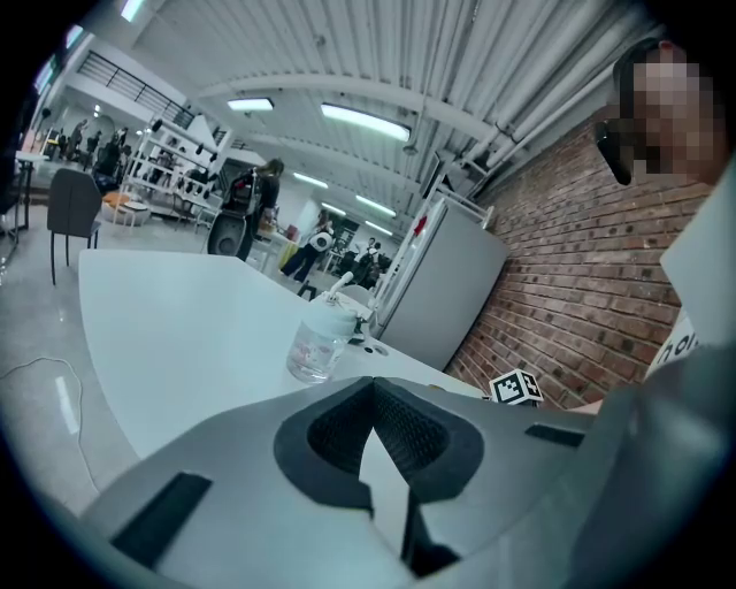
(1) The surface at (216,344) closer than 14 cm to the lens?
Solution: no
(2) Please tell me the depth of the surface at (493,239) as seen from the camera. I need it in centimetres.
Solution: 93
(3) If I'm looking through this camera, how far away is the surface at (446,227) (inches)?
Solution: 37
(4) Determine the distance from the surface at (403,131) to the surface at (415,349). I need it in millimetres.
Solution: 2251
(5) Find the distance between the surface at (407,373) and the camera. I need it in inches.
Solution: 19
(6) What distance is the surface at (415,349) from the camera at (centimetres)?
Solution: 105
